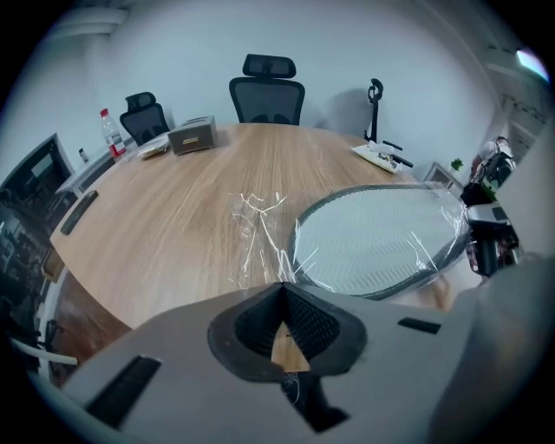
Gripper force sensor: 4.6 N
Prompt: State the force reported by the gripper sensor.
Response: 4.6 N

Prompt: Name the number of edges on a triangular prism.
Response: Nine edges

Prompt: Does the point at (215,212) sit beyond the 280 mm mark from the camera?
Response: no

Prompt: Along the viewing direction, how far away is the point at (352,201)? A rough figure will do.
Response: 189 mm

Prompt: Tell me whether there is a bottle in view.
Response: Yes, there is a bottle on the left side of the table.

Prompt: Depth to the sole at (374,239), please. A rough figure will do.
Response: 148 mm

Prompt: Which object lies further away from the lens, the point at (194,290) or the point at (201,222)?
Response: the point at (201,222)

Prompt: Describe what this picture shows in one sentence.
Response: A fisheye view from a gripper shows a pale, textured oval item with a dark rim in clear plastic at the near edge of a wooden table, with black office chairs and a white wall behind.

